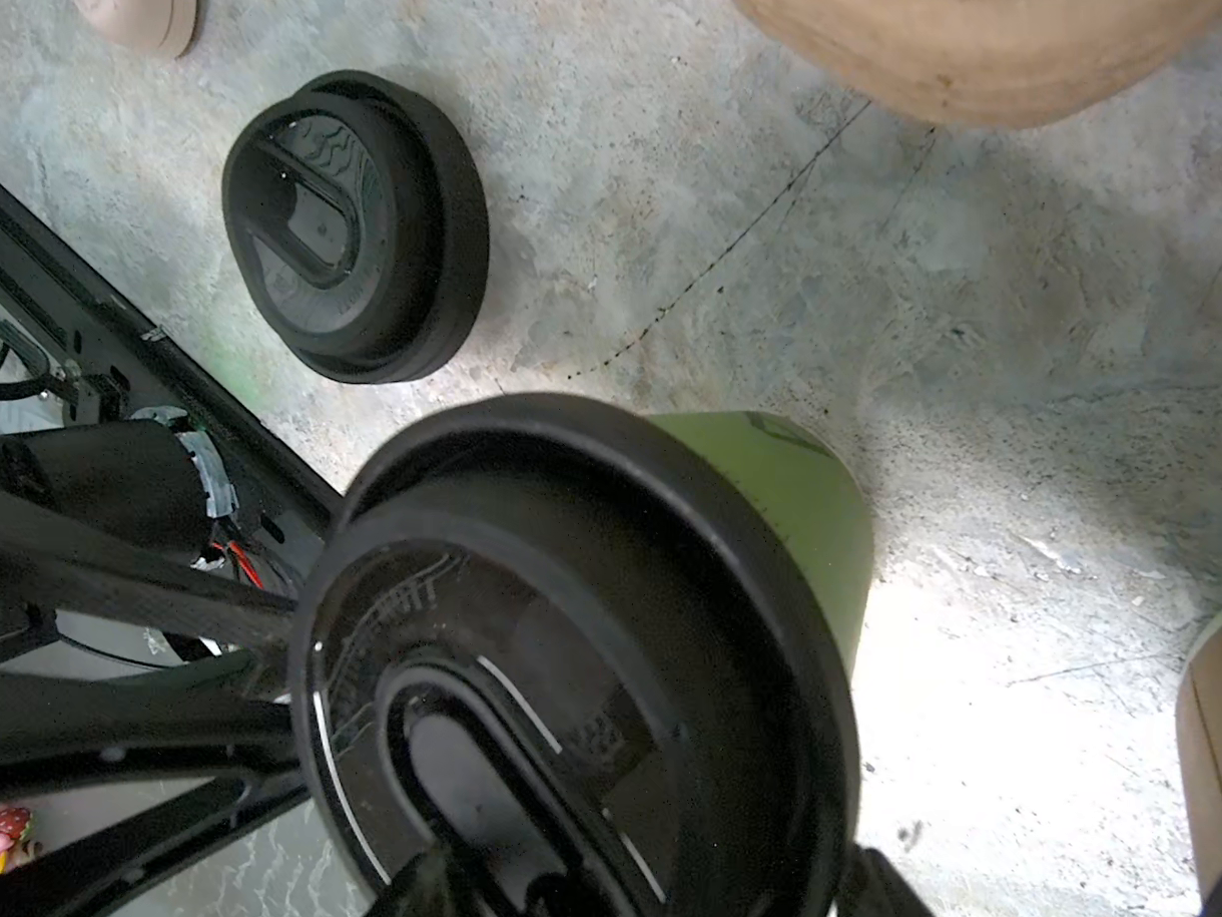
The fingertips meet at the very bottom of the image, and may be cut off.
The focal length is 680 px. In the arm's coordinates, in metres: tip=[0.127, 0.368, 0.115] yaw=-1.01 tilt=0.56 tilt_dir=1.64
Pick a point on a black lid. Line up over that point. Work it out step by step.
Black lid: pixel (351, 187)
Going straight down, the gripper lands at: (635, 888)
Error right in the image ≈ -0.136 m
Error up in the image ≈ 0.111 m
Image right, in the arm's axes = (cos(yaw), sin(yaw)) = (cos(-1.01), sin(-1.01)) = (0.532, -0.847)
Image up, in the arm's axes = (-sin(yaw), cos(yaw)) = (0.847, 0.532)
Move = error right × image right + error up × image up = -0.136 × (0.532, -0.847) + 0.111 × (0.847, 0.532) = (0.022, 0.174) m
Goal = tip + move = (0.127, 0.368) + (0.022, 0.174) = (0.149, 0.542) m
Length of the move = √(0.022² + 0.174²) = 0.175 m
Lined up to begin with (within 0.02 m)? 0.175 ≥ 0.02, so no
